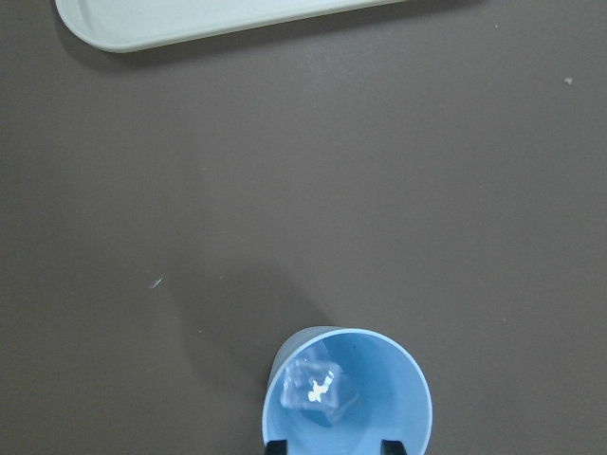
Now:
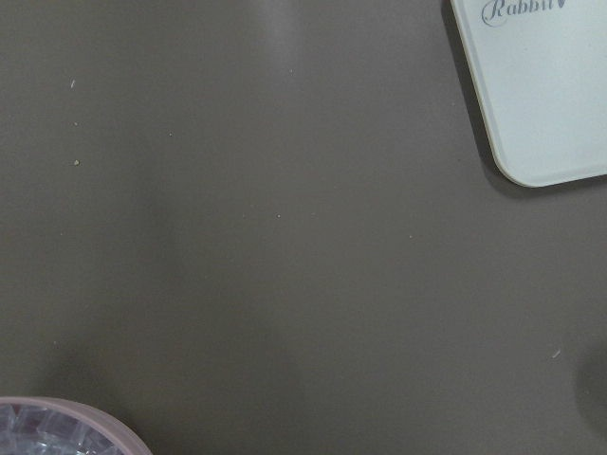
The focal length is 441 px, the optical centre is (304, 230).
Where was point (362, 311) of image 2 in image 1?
out of view
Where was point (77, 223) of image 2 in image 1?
out of view
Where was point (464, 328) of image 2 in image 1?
[14, 258]
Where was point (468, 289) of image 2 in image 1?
[21, 203]
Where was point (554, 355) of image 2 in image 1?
[151, 286]
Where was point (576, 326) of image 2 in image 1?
[185, 244]
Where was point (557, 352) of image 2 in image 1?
[156, 281]
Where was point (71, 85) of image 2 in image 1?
out of view
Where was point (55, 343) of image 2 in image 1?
out of view
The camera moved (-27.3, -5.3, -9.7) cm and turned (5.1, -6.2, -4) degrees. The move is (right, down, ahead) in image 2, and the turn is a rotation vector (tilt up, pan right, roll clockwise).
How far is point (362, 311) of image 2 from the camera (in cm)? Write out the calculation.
Same point in image 1: out of view, so can't triangulate
Depth ≈ 36.4 cm
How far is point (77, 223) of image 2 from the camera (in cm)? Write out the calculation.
Same point in image 1: out of view, so can't triangulate
Depth ≈ 36.4 cm
